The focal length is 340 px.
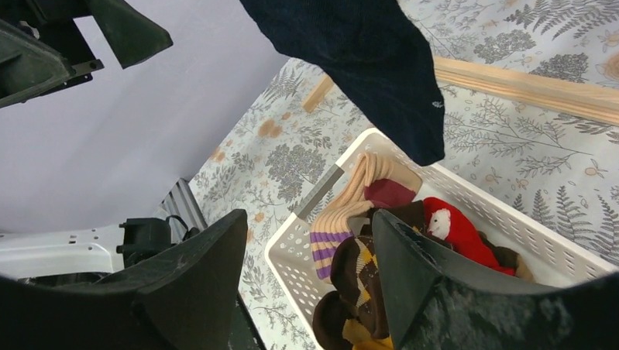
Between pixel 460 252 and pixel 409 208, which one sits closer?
pixel 460 252

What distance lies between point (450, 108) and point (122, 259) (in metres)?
0.518

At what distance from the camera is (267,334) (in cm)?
45.9

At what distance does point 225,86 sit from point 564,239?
2.403ft

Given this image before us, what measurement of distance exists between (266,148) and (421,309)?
610mm

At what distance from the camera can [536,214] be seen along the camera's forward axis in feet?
1.080

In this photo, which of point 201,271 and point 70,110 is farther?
point 70,110

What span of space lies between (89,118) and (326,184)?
573 millimetres

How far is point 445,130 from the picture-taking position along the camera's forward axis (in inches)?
17.28

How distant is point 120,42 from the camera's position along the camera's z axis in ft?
0.982

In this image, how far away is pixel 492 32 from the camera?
1.534 feet

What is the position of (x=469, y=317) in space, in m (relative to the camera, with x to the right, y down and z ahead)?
(0.028, 0.025, 0.058)

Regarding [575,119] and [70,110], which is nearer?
[575,119]

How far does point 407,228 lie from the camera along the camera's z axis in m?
0.114

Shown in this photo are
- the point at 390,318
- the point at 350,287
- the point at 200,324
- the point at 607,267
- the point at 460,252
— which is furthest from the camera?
the point at 350,287

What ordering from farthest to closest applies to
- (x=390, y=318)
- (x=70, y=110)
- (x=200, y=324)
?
1. (x=70, y=110)
2. (x=390, y=318)
3. (x=200, y=324)

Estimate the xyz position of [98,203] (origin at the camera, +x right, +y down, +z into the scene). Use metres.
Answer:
(-0.496, 0.066, 0.783)

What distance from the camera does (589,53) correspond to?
37.1cm

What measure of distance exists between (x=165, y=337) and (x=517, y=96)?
1.425 ft

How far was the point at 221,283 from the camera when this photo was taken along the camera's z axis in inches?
4.19

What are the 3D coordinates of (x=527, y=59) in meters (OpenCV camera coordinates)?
(0.273, -0.145, 0.414)

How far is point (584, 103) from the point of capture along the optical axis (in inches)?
12.66

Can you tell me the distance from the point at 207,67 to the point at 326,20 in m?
0.700
